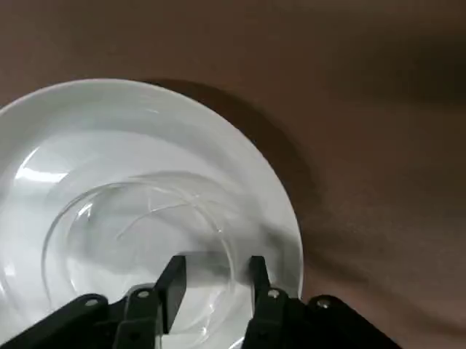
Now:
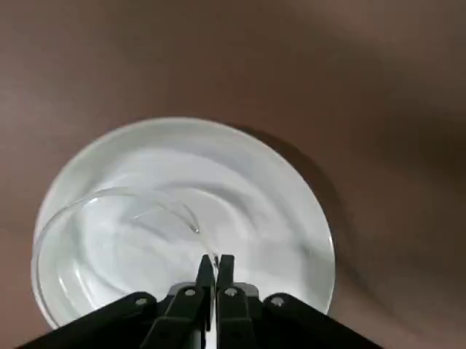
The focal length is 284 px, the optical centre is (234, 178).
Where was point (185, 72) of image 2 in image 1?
[71, 40]
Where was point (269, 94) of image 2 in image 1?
[173, 41]
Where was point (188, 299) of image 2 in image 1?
on the gripper
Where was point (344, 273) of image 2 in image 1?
[316, 229]
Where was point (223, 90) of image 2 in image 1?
[120, 50]
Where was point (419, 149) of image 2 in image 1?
[364, 61]
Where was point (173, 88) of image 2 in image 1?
[64, 62]
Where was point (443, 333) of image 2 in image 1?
[447, 270]
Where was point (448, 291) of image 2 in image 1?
[442, 221]
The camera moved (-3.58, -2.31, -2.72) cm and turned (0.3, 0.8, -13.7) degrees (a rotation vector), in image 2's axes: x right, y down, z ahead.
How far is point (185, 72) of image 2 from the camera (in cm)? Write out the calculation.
In image 1: (71, 40)
Lens distortion: small
Without the rotation = (71, 40) rotated by (-0.3, -0.8, 13.7) degrees = (104, 6)
Disparity in x = 104 - 185 = -81 px
Pixels from centre = 104 - 234 = -130 px
Depth = (focal length * move right - pixels from centre * move ahead) / disparity = (284 * (-3.58) - (-130) * (-2.72)) / (-81) = (-1016.72 - 353.6) / (-81) = -1370.32 / (-81) = 16.9 cm
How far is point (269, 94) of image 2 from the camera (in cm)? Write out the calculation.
In image 1: (173, 41)
Lens distortion: small
Without the rotation = (173, 41) rotated by (-0.3, -0.8, 13.7) degrees = (203, 32)
Disparity in x = 203 - 269 = -66 px
Pixels from centre = 203 - 234 = -31 px
Depth = (focal length * move right - pixels from centre * move ahead) / disparity = (284 * (-3.58) - (-31) * (-2.72)) / (-66) = (-1016.72 - 84.32) / (-66) = -1101.04 / (-66) = 16.7 cm
